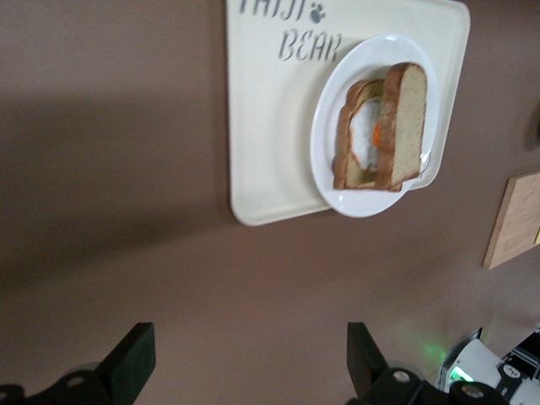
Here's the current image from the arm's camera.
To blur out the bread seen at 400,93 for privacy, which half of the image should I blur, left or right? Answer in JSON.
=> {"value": "right"}
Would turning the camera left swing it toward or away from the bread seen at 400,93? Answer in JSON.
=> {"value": "away from"}
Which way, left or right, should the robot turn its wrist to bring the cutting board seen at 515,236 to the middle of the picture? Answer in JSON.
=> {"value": "right"}
